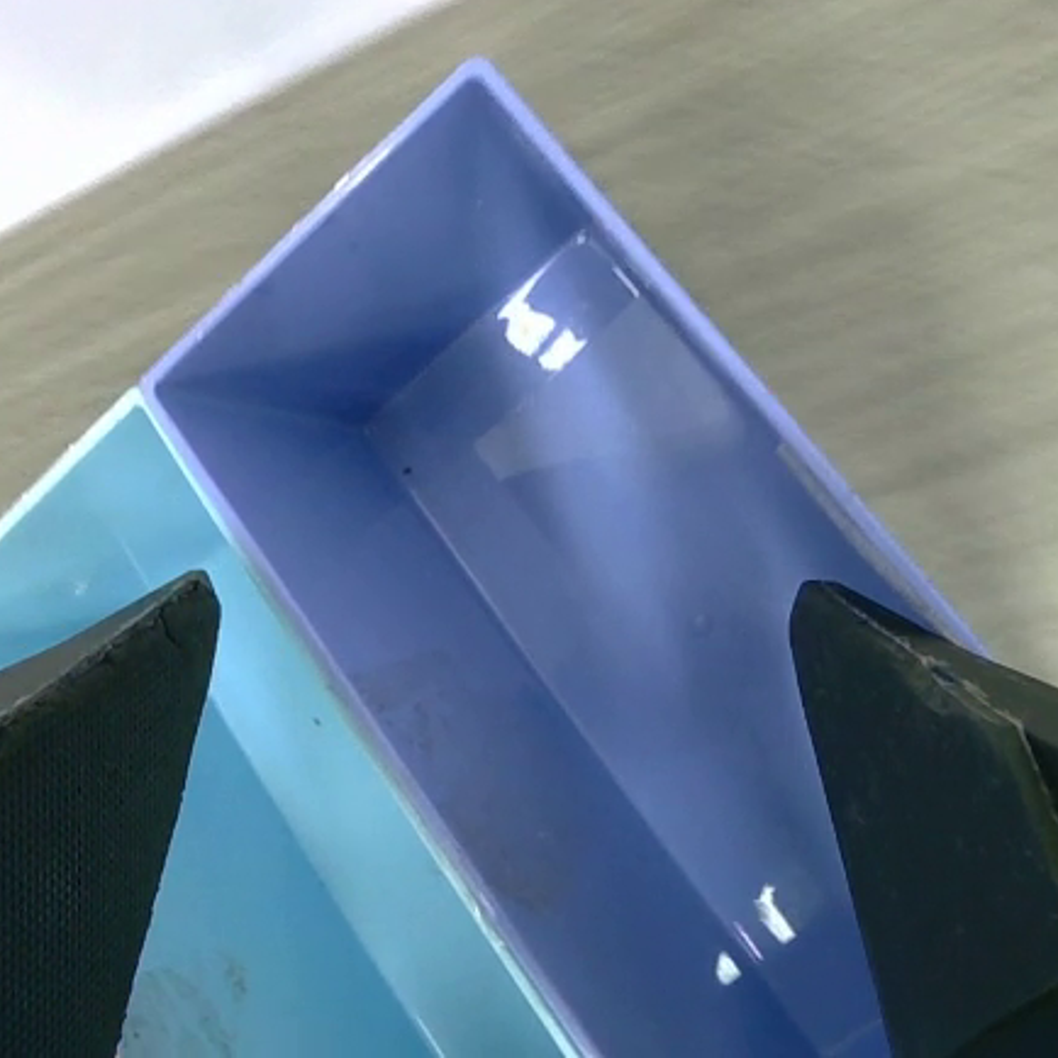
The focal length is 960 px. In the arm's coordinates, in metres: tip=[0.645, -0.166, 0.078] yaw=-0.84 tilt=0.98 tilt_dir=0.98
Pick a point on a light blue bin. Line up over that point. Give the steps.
Light blue bin: pixel (315, 934)
Spot straight below the gripper: (604, 580)
Error right in the image ≈ -0.064 m
Error up in the image ≈ -0.078 m
Image right, in the arm's axes = (cos(yaw), sin(yaw)) = (cos(-0.84), sin(-0.84)) = (0.667, -0.745)
Image up, in the arm's axes = (-sin(yaw), cos(yaw)) = (0.745, 0.667)
Move = error right · image right + error up · image up = -0.064 · (0.667, -0.745) + (-0.078) · (0.745, 0.667) = (-0.101, -0.004) m
Goal = tip + move = (0.645, -0.166) + (-0.101, -0.004) = (0.544, -0.170) m
Length of the move = √((-0.101)² + (-0.004)²) = 0.101 m
Lined up before the move (within 0.02 m)? 0.101 ≥ 0.02, so no
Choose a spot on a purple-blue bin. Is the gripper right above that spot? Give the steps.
Purple-blue bin: pixel (530, 510)
Spot straight below the gripper: (604, 580)
Error right in the image ≈ -0.016 m
Error up in the image ≈ 0.015 m
Image right, in the arm's axes = (cos(yaw), sin(yaw)) = (cos(-0.84), sin(-0.84)) = (0.667, -0.745)
Image up, in the arm's axes = (-sin(yaw), cos(yaw)) = (0.745, 0.667)
Move = error right · image right + error up · image up = -0.016 · (0.667, -0.745) + 0.015 · (0.745, 0.667) = (0.001, 0.022) m
Goal = tip + move = (0.645, -0.166) + (0.001, 0.022) = (0.646, -0.144) m
Length of the move = √(0.001² + 0.022²) = 0.022 m
Lined up (within 0.02 m)? 0.022 ≥ 0.02, so no
